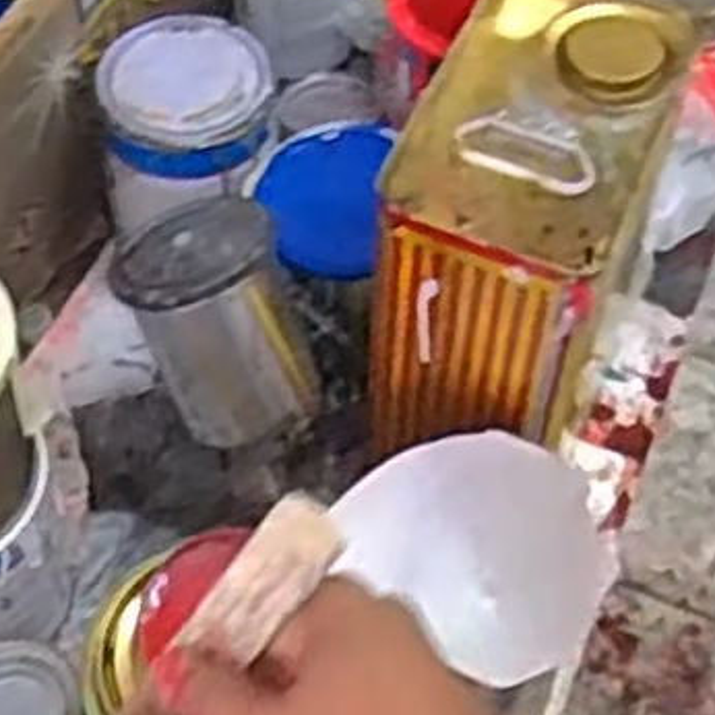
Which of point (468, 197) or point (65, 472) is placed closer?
point (468, 197)

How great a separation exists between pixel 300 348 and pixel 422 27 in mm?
228

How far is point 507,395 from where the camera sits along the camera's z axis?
69.5 cm

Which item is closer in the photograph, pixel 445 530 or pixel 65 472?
pixel 445 530

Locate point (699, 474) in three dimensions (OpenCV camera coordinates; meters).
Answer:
(0.382, 0.129, 1.686)

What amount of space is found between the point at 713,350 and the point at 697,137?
88.1 cm

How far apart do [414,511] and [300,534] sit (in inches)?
9.28

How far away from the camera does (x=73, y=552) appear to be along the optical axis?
0.817 meters

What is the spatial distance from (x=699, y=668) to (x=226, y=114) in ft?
3.146

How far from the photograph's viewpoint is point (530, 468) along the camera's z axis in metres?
0.689

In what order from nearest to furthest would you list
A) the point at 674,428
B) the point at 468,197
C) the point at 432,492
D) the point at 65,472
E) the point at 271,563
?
the point at 271,563, the point at 468,197, the point at 432,492, the point at 65,472, the point at 674,428

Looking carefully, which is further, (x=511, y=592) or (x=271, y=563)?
(x=511, y=592)

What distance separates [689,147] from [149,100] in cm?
34.4

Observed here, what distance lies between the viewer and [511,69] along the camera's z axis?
2.198 ft

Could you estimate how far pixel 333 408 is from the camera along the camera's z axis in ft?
2.713

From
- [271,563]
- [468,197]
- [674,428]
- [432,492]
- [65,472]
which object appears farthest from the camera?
[674,428]

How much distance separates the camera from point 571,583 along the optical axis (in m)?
0.674

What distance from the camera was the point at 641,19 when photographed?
687 millimetres

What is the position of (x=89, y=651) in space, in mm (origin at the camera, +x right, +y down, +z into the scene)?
(-113, 124, 629)

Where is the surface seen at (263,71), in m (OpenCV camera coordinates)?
(-0.054, -0.166, 0.838)

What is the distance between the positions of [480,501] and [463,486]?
1.1 centimetres

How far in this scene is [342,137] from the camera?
2.736 ft

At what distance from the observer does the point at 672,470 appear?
5.533 feet
